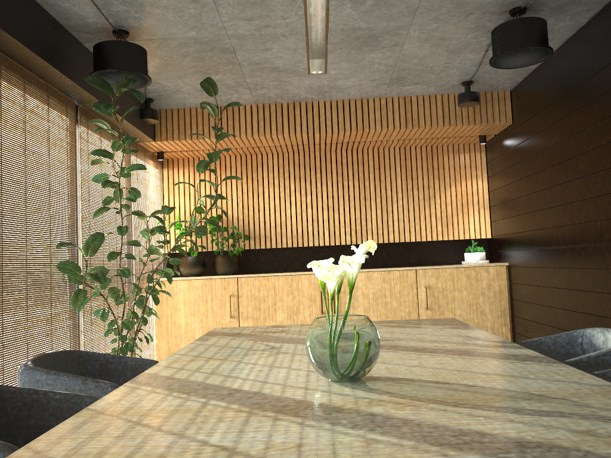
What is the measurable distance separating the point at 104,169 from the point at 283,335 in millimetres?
3437

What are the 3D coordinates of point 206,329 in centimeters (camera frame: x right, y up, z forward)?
(-136, -138, 727)

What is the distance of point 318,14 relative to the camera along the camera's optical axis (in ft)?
10.5

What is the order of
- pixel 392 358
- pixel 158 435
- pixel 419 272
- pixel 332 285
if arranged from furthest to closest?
pixel 419 272 → pixel 392 358 → pixel 332 285 → pixel 158 435

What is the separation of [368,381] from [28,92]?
384cm

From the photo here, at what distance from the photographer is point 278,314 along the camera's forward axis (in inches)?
285

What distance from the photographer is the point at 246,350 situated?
2897 mm

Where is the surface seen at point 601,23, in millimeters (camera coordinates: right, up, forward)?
(2593, 1799, 4632)

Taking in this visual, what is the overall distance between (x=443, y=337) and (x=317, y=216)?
5.21 meters

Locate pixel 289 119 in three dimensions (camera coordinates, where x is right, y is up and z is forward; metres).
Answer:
(-0.22, 1.50, 7.23)

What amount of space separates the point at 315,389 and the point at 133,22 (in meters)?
3.77

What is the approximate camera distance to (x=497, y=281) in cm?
720

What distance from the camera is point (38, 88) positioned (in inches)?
177

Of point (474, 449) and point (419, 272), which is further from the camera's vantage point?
point (419, 272)

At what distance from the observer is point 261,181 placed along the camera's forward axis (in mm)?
7987

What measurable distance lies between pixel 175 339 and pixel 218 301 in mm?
787

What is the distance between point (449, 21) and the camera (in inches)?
187

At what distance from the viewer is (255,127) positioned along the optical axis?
22.6ft

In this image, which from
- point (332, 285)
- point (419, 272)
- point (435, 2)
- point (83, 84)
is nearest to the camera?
point (332, 285)

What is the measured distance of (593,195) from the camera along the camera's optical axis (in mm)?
4906

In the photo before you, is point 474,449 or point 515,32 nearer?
point 474,449

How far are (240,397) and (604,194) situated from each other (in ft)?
13.6

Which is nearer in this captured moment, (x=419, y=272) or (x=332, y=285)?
(x=332, y=285)
